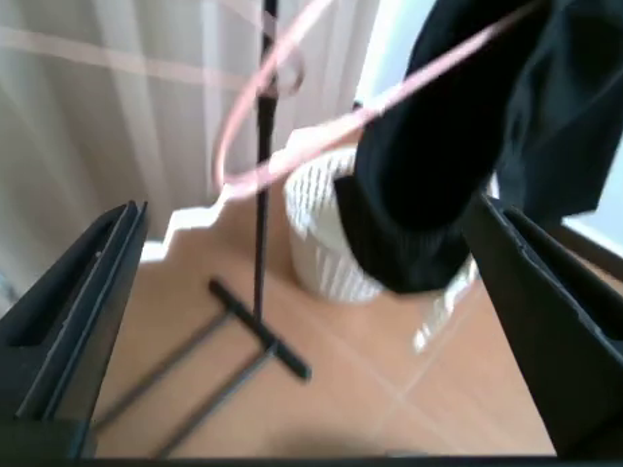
The surface at 201,259 appears at a camera distance of 1.46 meters.
In this image, the depth of the surface at 7,194 is roughly 0.85 meters.
Of the surface at 419,412 and the surface at 608,236, nearest the camera position is the surface at 419,412.
Looking through the camera, the surface at 311,218 is about 1.24 meters away.
